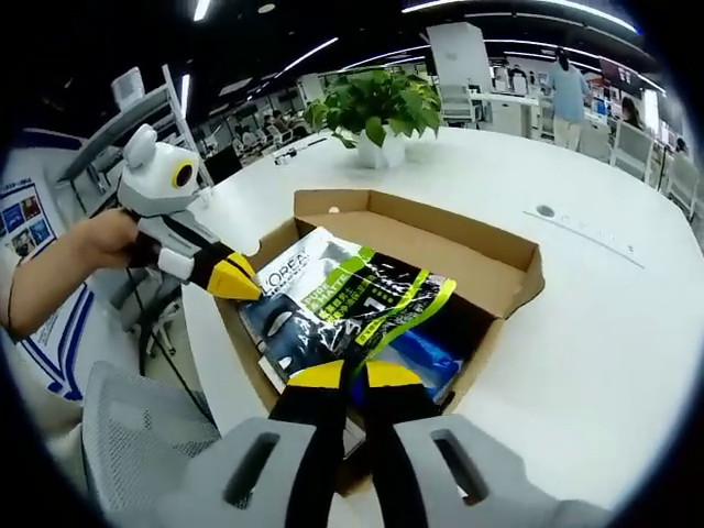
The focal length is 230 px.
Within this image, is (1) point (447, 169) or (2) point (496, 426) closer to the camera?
(2) point (496, 426)

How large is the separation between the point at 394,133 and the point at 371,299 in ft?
1.55

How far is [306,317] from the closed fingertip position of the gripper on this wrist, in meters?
0.06

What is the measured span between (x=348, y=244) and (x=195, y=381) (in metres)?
1.56

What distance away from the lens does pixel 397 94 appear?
45.5cm

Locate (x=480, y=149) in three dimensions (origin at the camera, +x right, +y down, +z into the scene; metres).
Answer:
(0.406, -0.356, 0.599)

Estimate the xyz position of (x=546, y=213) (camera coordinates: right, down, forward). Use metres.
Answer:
(0.357, -0.086, 0.312)

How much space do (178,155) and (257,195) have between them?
0.68m

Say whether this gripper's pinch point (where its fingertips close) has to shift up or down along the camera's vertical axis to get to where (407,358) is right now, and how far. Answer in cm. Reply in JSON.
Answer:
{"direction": "down", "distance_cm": 2.7}

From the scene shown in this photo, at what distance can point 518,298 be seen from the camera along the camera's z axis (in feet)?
0.49

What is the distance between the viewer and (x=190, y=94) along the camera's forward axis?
3238 millimetres

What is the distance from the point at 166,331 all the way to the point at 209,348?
1.87 metres

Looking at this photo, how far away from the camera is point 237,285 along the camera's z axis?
179mm

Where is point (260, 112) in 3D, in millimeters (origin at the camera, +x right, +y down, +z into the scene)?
(-2606, -4143, 5175)

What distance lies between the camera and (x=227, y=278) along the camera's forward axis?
0.567ft

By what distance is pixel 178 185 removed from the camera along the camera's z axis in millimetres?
160

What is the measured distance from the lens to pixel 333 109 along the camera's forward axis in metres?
0.50

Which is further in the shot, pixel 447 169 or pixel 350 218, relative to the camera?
pixel 447 169

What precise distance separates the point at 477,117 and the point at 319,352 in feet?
11.44

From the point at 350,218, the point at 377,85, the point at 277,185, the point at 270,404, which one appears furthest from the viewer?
the point at 277,185

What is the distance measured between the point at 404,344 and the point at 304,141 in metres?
1.60

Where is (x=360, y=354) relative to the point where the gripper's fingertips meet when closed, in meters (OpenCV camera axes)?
(-0.007, 0.001, 0.002)

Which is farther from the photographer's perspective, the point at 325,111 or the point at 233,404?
the point at 325,111

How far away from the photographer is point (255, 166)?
50.44 inches

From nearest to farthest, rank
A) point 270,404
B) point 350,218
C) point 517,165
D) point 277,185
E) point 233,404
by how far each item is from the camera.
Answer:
1. point 270,404
2. point 233,404
3. point 350,218
4. point 517,165
5. point 277,185

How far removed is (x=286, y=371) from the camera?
0.14 m

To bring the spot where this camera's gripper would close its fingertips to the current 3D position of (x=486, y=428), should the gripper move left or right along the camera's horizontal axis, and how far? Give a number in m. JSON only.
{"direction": "right", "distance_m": 0.108}
